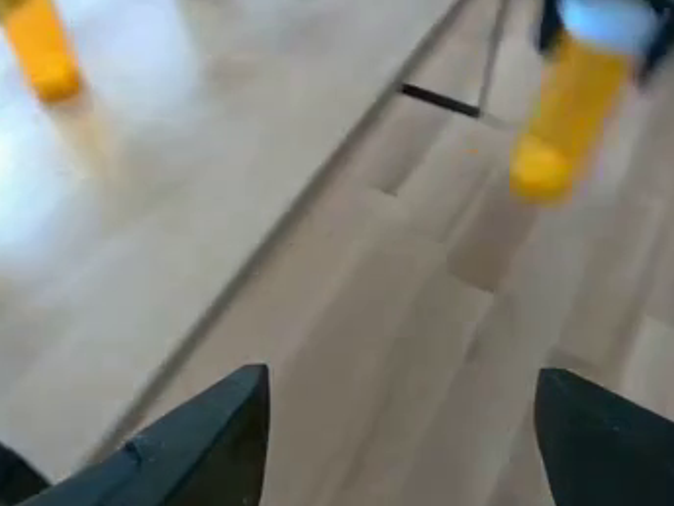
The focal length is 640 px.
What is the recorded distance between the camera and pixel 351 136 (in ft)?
0.893

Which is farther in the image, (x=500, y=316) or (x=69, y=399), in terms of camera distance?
(x=500, y=316)

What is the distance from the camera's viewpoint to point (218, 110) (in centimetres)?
28.0

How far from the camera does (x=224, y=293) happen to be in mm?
220

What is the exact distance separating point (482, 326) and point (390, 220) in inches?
3.95

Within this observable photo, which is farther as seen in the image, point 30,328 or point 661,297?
point 661,297

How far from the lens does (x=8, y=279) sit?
0.224 meters

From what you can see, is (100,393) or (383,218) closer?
(100,393)

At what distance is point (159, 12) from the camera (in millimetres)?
329

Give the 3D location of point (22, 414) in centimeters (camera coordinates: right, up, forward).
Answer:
(-9.5, -4.9, 19.2)

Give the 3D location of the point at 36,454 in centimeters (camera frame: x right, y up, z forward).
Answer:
(-8.7, -5.9, 18.3)

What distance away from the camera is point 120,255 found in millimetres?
229

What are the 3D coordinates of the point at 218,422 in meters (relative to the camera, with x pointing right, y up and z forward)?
(-0.015, -0.021, 0.079)

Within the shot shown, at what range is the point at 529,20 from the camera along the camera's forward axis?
585mm

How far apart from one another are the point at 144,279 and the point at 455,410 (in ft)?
0.649

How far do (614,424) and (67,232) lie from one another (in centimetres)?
20.9

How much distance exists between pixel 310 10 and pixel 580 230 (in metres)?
0.231

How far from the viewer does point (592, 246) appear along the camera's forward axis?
41.8 cm

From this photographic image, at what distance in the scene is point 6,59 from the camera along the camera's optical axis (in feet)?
1.007

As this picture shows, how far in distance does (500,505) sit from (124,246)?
8.68 inches

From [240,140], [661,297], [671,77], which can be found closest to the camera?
[240,140]

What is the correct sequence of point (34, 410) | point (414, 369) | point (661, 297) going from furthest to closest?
1. point (661, 297)
2. point (414, 369)
3. point (34, 410)

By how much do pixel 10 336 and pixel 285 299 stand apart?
20.1 cm
